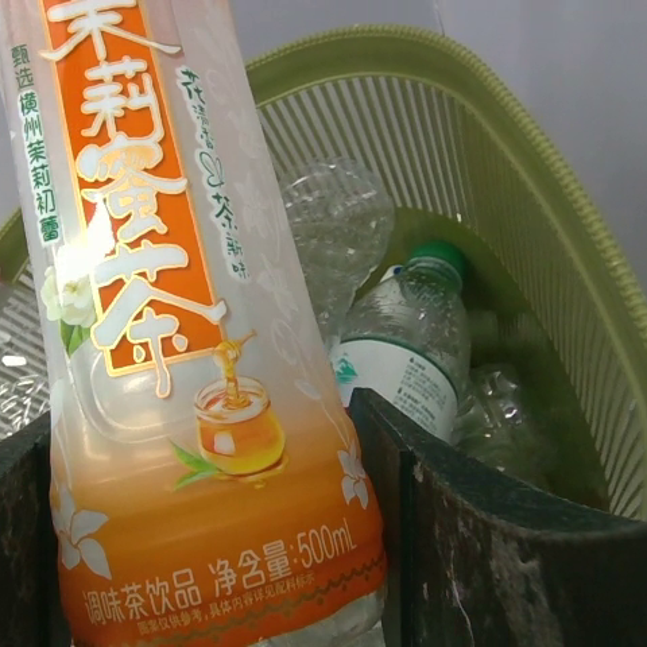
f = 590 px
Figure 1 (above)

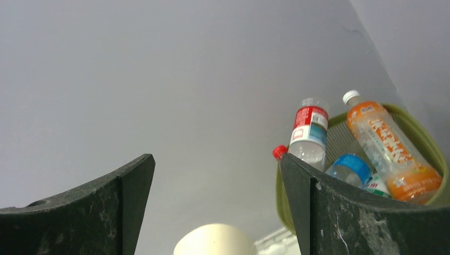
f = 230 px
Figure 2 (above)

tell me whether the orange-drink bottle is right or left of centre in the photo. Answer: right
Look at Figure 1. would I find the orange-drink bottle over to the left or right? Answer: left
